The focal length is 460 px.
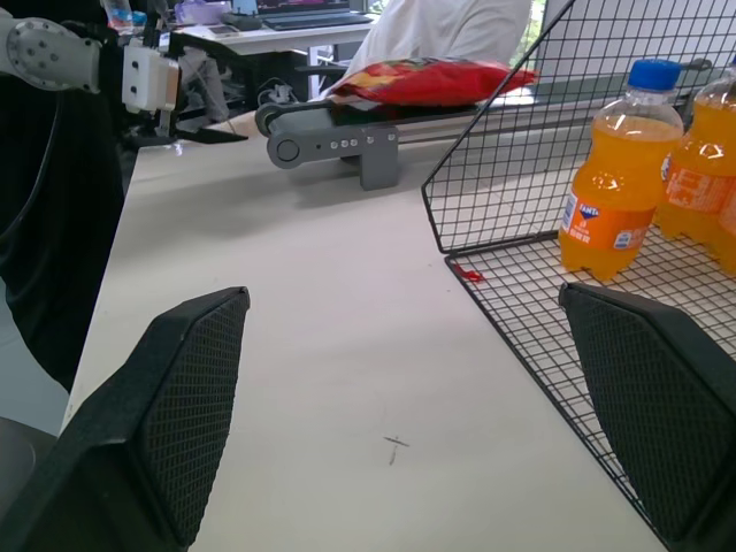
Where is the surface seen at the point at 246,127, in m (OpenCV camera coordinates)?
(-0.179, -0.228, 0.698)

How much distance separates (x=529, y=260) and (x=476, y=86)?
215 mm

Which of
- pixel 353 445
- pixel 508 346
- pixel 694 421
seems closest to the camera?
pixel 694 421

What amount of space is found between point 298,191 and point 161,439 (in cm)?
47.1

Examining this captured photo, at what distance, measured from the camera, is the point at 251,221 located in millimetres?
462

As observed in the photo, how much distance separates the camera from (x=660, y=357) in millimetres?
69

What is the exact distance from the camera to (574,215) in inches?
13.80

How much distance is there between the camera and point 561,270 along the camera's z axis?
382 mm

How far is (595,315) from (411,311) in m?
0.259

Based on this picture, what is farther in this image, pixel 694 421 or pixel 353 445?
pixel 353 445

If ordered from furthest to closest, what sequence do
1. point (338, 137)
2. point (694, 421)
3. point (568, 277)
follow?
point (338, 137) > point (568, 277) > point (694, 421)

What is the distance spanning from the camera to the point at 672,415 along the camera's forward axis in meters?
0.067

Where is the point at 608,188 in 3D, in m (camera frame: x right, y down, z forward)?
(0.177, -0.062, 0.323)

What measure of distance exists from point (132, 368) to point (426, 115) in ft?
1.607

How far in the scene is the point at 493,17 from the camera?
2.936 feet

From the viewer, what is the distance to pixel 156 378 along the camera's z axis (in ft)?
0.205

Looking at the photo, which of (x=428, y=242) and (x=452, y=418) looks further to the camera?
(x=428, y=242)

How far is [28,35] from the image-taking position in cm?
36.6

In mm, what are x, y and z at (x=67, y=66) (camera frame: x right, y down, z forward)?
(-254, -179, 384)

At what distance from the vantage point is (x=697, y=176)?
0.374m

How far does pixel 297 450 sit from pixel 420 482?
0.227ft

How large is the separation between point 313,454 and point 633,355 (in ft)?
0.676
